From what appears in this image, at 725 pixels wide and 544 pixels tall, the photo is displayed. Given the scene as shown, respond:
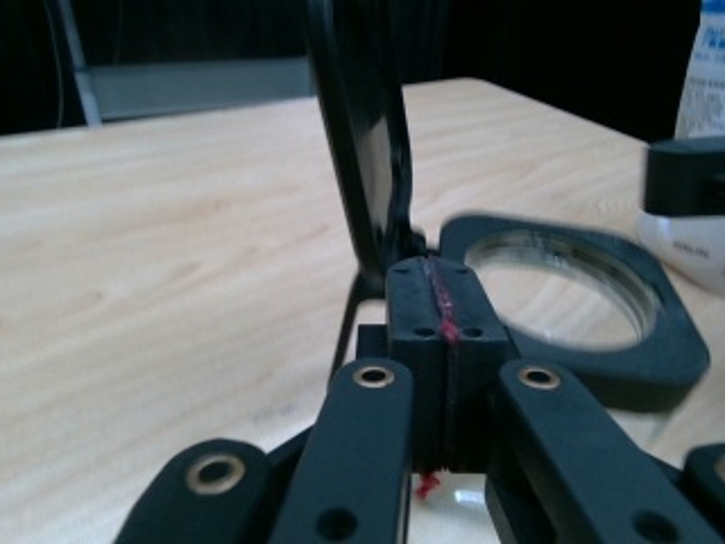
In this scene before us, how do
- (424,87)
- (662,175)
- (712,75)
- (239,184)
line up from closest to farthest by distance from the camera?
1. (662,175)
2. (712,75)
3. (239,184)
4. (424,87)

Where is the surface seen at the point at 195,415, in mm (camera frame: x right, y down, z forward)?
(-66, 57, 197)

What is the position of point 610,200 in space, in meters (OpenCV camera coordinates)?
(0.194, -0.056, 0.377)

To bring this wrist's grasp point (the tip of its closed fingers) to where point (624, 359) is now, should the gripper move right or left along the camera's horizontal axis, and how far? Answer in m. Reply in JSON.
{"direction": "right", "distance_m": 0.051}

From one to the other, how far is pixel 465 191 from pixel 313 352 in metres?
0.204

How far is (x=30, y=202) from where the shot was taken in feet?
1.046

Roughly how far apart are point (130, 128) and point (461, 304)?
16.71 inches

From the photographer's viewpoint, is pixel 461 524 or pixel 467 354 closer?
pixel 467 354

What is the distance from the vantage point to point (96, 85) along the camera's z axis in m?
1.419

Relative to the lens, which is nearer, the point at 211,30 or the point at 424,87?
the point at 424,87

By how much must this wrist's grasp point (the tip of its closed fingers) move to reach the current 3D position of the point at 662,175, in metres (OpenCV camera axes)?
(0.082, -0.038, 0.040)

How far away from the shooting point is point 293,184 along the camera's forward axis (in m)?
0.363

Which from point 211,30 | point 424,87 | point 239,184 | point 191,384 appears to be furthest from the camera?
point 211,30

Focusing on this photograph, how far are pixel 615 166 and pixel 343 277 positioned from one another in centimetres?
30.2

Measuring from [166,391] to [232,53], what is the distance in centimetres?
169.1

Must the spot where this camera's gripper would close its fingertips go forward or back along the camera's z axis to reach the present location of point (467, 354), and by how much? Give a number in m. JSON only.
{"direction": "back", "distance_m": 0.037}

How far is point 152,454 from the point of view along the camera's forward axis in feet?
0.600

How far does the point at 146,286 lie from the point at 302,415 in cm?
11.8

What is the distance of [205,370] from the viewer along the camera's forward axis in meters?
0.217

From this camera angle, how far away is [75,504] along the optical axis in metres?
0.167

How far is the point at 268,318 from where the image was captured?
0.246 metres

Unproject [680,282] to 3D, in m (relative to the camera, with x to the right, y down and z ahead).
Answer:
(0.195, 0.006, 0.293)

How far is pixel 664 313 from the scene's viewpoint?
138mm

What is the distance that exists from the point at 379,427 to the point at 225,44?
181.9cm

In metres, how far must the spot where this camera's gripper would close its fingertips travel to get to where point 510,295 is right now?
0.174

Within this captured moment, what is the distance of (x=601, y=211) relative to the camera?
0.362 metres
